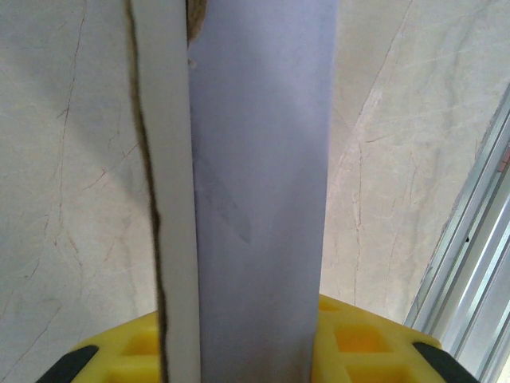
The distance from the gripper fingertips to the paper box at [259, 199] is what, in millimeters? About 46 mm.
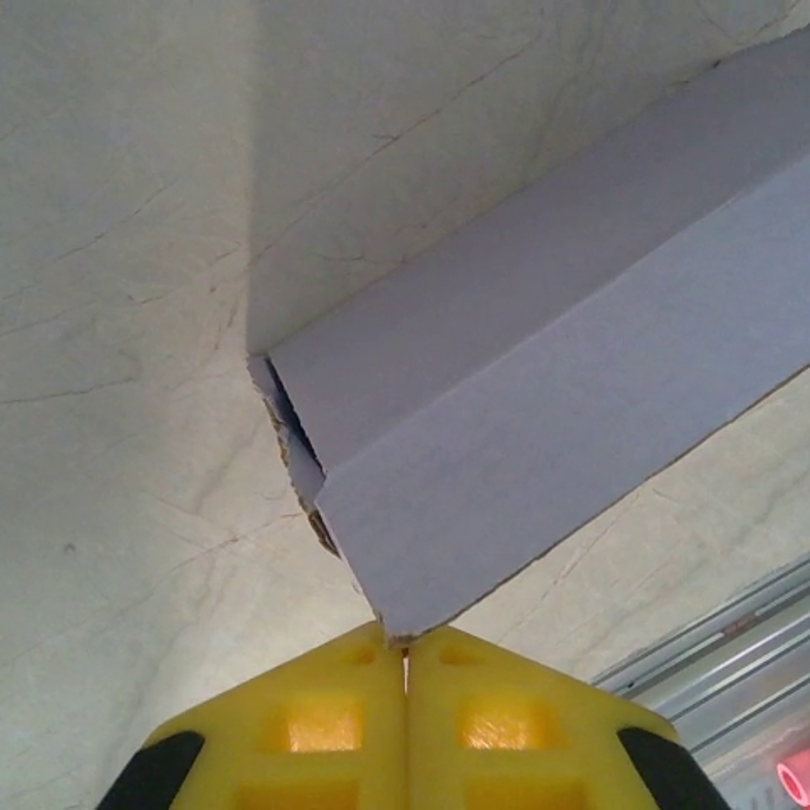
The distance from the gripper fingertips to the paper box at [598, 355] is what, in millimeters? About 50 mm.
